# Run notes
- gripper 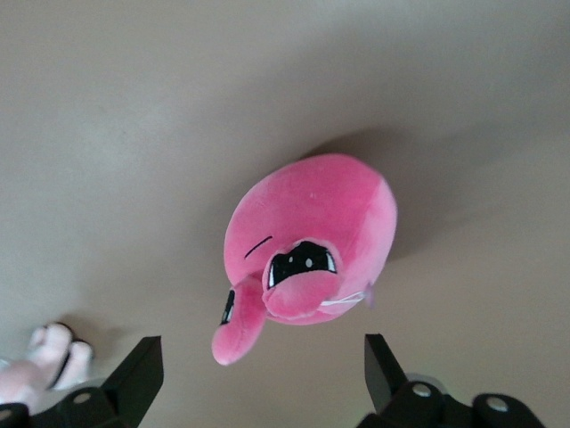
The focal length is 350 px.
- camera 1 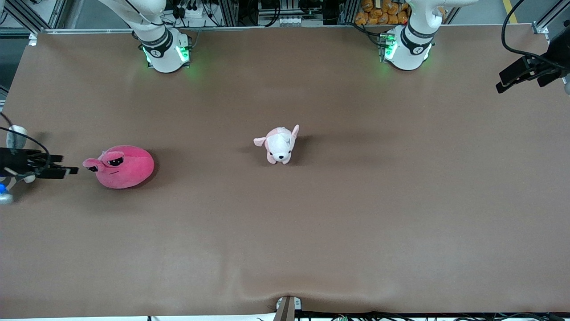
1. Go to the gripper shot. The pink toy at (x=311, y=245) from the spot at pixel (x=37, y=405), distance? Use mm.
633
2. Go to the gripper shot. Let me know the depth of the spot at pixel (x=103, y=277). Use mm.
550
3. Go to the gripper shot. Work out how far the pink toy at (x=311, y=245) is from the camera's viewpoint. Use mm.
245
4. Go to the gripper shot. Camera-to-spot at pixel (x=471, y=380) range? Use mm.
483
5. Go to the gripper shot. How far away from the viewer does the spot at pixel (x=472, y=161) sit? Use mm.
339
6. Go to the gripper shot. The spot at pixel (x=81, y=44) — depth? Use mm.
368
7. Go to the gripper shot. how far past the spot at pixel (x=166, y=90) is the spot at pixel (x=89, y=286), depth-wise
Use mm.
197
